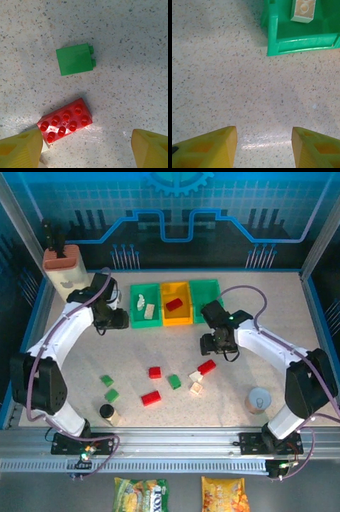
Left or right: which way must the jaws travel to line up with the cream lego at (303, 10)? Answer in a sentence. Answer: I'd say right.
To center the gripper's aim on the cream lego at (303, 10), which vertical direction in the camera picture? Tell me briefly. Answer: In the picture, up.
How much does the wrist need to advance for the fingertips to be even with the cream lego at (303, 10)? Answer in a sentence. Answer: It's 6.8 inches.
